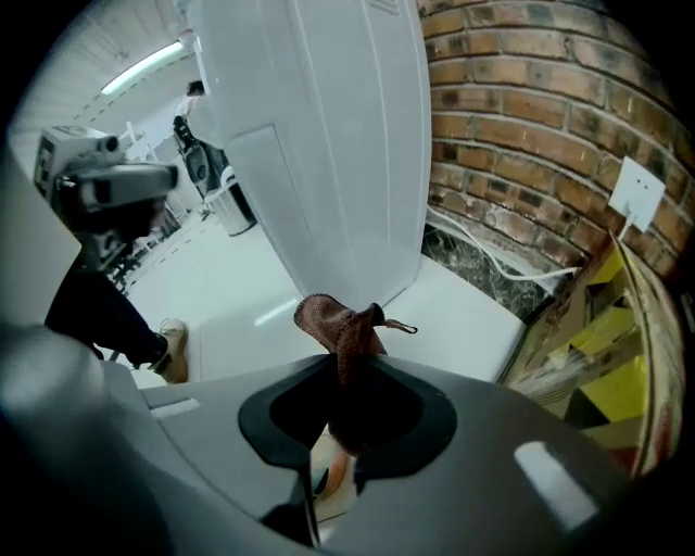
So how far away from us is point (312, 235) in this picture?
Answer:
approximately 198 millimeters
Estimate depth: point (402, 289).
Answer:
approximately 423 millimeters
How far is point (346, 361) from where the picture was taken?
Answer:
approximately 98 millimeters
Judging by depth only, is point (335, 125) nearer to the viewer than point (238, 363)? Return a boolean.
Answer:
true
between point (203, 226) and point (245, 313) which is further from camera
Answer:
point (203, 226)
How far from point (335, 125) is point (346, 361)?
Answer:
approximately 214 millimeters
